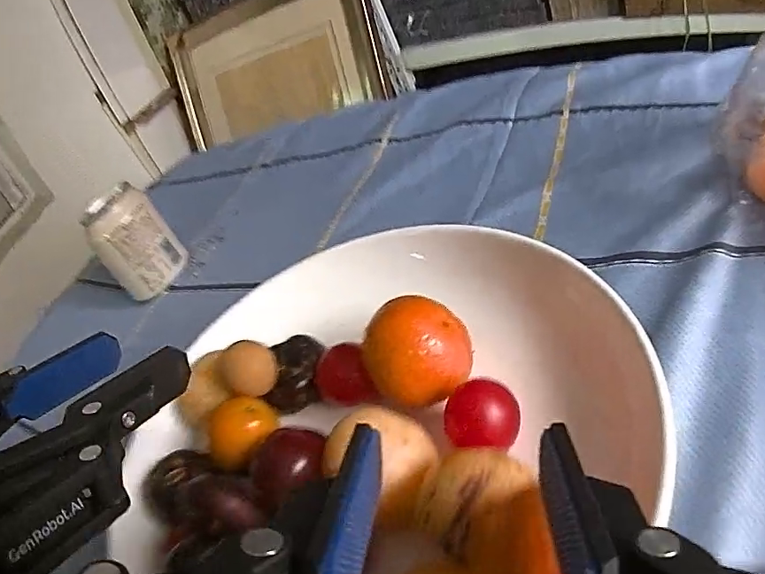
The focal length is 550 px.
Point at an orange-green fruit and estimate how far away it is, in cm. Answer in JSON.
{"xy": [414, 340], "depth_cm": 21.5}
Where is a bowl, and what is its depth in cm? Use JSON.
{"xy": [552, 332], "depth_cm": 23.7}
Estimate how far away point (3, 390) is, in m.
0.152
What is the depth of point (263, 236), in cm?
41.1
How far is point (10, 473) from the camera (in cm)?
10.5
